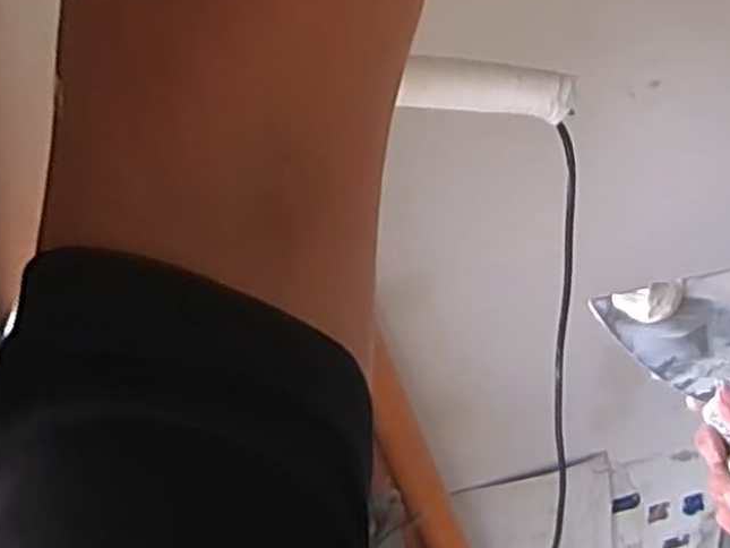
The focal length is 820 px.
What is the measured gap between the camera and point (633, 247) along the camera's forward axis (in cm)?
202.3

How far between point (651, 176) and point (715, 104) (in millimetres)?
248

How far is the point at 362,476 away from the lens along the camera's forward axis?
0.22 metres

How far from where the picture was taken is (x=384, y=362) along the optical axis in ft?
6.73

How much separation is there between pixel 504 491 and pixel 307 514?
2.33m

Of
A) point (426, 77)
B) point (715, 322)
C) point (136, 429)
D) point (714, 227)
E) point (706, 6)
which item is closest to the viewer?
point (136, 429)

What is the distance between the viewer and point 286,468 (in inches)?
7.75

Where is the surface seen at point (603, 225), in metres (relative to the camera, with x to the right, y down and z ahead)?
(0.598, -0.118, 2.007)

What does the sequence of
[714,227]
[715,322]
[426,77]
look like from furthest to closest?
1. [714,227]
2. [426,77]
3. [715,322]

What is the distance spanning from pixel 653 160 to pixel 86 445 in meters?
1.94

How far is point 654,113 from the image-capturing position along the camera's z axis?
6.150ft

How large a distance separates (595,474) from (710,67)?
1.34m

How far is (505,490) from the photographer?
7.893 ft

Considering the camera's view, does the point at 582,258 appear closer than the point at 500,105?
No

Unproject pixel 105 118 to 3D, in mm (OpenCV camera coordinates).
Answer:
(-58, -37, 205)

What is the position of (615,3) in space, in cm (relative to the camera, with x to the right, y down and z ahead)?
(54.9, -60.0, 172.2)

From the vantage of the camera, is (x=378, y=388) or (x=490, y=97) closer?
(x=490, y=97)

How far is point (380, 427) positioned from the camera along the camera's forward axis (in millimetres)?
2092

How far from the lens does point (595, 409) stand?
8.249 feet

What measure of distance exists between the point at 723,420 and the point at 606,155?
1.47m

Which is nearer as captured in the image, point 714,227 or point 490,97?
point 490,97

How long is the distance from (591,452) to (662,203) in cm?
92.9

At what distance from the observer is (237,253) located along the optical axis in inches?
7.95
